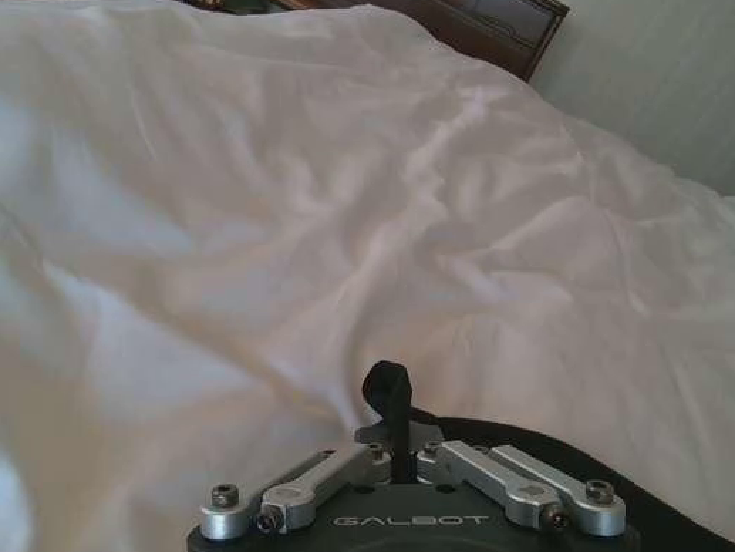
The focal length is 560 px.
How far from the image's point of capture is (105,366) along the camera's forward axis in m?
0.185

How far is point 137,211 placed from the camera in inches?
9.64

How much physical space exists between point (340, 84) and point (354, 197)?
248 millimetres

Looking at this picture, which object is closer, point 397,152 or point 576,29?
point 397,152

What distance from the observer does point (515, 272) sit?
0.373 m

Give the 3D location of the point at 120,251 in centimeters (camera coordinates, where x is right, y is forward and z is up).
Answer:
(-10.0, 22.7, 1.0)

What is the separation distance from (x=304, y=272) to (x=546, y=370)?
0.134m

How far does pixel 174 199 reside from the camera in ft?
0.877

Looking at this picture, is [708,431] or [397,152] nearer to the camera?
[708,431]

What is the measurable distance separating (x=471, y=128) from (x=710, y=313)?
330 mm

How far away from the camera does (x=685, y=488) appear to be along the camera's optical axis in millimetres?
262

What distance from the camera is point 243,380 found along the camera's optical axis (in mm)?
202

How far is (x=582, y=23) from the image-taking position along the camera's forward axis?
3.048 meters

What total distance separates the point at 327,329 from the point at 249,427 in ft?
0.217

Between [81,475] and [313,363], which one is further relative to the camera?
[313,363]

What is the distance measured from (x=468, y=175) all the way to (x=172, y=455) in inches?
16.43

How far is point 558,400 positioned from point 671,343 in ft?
0.564

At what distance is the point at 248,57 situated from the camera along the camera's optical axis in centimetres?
47.1

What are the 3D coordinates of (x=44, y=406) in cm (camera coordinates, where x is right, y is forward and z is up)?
(-9.6, 16.3, -3.9)

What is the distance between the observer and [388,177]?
43.9 centimetres

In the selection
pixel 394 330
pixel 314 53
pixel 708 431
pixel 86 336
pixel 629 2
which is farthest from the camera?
pixel 629 2

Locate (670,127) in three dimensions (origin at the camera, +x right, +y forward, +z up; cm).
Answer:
(169.0, 317.5, 82.8)

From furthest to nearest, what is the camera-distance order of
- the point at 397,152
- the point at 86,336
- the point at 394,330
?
the point at 397,152, the point at 394,330, the point at 86,336
